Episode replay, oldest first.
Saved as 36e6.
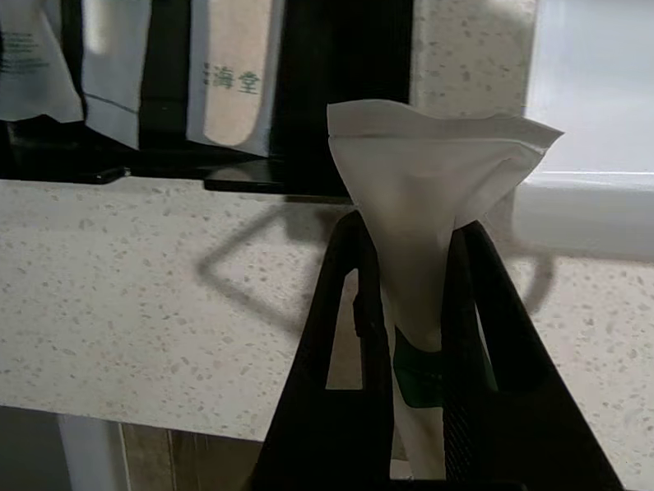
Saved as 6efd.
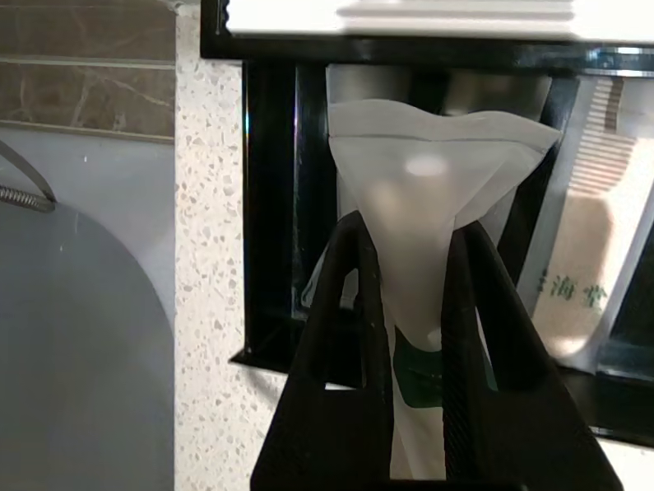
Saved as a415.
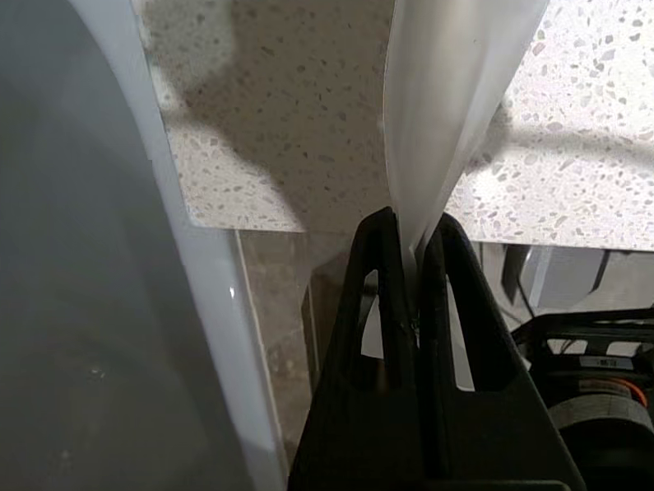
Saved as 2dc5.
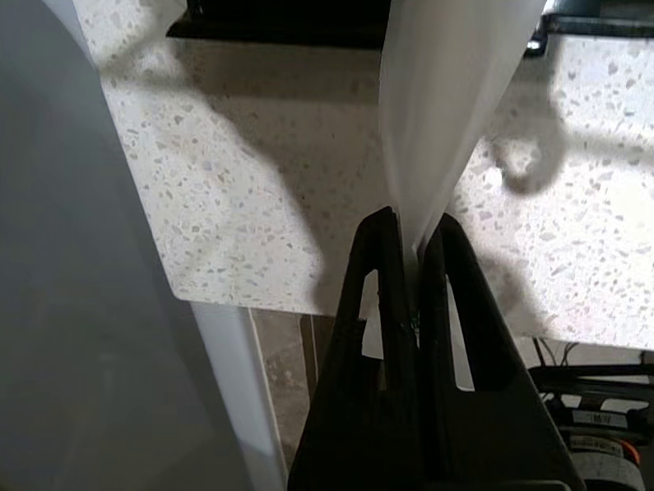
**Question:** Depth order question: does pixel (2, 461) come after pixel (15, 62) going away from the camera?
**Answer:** yes

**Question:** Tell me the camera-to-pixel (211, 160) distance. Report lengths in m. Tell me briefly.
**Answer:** Its depth is about 0.220 metres.

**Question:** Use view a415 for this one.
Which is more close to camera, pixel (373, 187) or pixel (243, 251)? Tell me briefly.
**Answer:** Pixel (373, 187) is in front.

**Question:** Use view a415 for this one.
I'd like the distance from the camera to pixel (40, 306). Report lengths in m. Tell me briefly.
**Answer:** I'd estimate 1.152 metres.

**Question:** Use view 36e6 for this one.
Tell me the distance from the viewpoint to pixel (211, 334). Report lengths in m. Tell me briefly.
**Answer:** It's about 0.299 metres away.

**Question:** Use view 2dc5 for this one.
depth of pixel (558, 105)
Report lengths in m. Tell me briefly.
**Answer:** Estimated at 0.175 metres.

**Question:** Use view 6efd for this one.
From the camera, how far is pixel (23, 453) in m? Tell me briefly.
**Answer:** Around 1.104 metres.

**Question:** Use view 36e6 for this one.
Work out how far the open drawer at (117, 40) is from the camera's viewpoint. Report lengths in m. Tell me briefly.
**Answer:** That's 0.232 metres.

